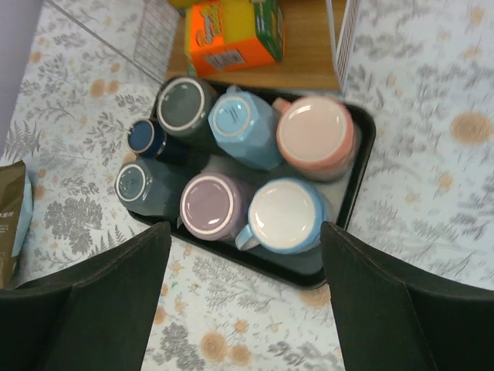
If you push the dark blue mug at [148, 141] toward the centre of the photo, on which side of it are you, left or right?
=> left
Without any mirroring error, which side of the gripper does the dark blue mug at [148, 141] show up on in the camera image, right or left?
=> left
